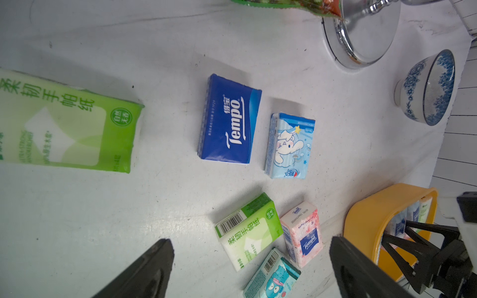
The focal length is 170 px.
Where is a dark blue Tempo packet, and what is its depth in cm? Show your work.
Pixel: (232, 101)
Endpoints: (203, 115), (255, 123)
Size in pixels = √((255 - 203)² + (123 - 115)²) = 53 px
True size ≈ 5.2 cm
Depth = focal length × true size / size in pixels = 170 × 5.2 / 53 = 16.7 cm
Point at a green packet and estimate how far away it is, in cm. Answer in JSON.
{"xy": [65, 126], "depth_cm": 10.8}
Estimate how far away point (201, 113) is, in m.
0.172
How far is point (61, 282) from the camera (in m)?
0.145
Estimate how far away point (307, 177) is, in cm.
25.9
